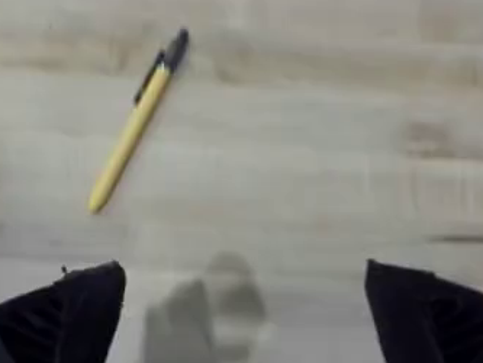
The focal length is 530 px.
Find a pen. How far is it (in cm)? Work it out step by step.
Position in the image: (168, 60)
Edge pixels: (90, 208), (183, 29)
Apparent span = √((183 - 90)² + (208 - 29)²) = 202 px
Actual span ≈ 14.3 cm
Depth = focal length · actual span / apparent span = 530 · 14.3 / 202 = 37.5 cm
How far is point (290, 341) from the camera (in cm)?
35.2
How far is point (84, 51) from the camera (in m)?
0.375
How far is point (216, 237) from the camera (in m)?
0.359
